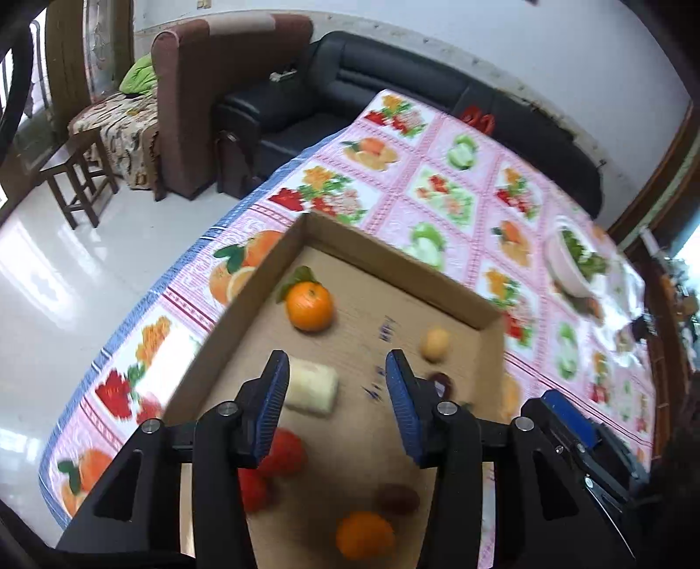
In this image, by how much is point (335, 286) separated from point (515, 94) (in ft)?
5.314

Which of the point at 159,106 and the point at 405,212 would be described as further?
the point at 159,106

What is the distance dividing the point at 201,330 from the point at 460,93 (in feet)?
4.688

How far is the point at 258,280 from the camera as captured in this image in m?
0.185

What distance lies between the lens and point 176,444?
62 millimetres

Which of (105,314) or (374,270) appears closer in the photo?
(374,270)

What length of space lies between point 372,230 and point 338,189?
65 millimetres

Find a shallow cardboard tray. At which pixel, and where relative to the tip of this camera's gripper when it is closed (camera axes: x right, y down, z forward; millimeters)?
(394, 266), offset (48, -52, 90)

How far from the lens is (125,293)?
0.922 metres

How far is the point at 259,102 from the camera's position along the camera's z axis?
919 millimetres

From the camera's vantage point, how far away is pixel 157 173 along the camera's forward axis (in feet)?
3.567

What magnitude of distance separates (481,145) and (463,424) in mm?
475

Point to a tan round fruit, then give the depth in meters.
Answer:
[434,344], 0.197 meters

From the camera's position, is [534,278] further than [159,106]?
No

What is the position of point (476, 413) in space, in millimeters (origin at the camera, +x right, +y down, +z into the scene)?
(115, 104, 183)

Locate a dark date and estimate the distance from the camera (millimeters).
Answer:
(397, 499), 132 millimeters

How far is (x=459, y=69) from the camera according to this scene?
38.58 inches

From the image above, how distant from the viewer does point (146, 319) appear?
174mm

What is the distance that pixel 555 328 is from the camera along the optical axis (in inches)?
10.46

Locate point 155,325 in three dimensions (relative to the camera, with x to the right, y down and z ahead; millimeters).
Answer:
(-140, 29, 173)

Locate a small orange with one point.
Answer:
[365, 536]

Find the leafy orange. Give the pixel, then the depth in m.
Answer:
(309,304), 0.181 m
